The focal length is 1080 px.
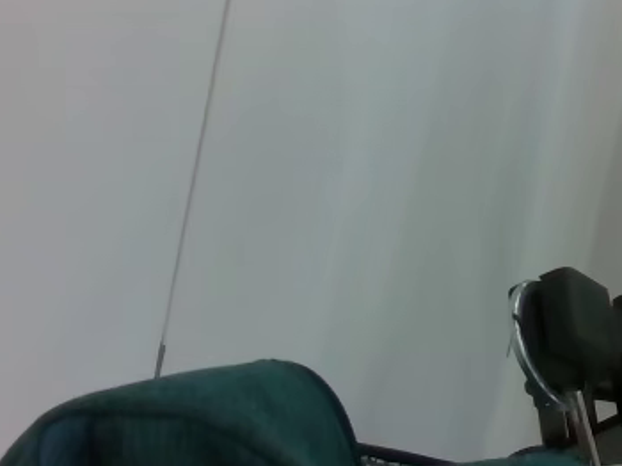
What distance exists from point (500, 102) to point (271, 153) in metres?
0.383

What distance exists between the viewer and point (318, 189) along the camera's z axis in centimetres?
73.6

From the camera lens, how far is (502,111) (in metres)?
0.999

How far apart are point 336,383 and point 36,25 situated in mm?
422

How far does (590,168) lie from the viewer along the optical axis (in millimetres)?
1316

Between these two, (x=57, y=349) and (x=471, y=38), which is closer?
(x=57, y=349)

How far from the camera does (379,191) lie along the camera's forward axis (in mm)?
819

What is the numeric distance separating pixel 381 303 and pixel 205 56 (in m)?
0.330

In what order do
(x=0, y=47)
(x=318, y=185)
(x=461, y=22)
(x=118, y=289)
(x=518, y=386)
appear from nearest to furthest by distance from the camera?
1. (x=0, y=47)
2. (x=118, y=289)
3. (x=318, y=185)
4. (x=461, y=22)
5. (x=518, y=386)

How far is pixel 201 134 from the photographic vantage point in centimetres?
60.7

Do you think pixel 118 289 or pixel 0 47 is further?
pixel 118 289

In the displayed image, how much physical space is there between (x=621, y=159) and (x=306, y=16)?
0.835 meters

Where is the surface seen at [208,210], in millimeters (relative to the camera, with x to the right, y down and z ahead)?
(-58, -13, 628)

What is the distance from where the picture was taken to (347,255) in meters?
0.795

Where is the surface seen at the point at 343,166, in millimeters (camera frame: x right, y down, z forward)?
(23, -47, 759)

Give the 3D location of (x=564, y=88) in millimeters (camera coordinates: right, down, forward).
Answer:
(270, -155, 1148)

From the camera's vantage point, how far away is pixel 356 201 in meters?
0.787

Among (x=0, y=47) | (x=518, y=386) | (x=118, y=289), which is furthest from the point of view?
(x=518, y=386)

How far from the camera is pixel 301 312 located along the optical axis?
75.2 cm

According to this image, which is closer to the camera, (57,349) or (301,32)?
(57,349)

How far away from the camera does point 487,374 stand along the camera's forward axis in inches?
44.78

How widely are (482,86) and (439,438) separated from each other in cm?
34.7

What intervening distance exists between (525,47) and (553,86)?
0.351ft
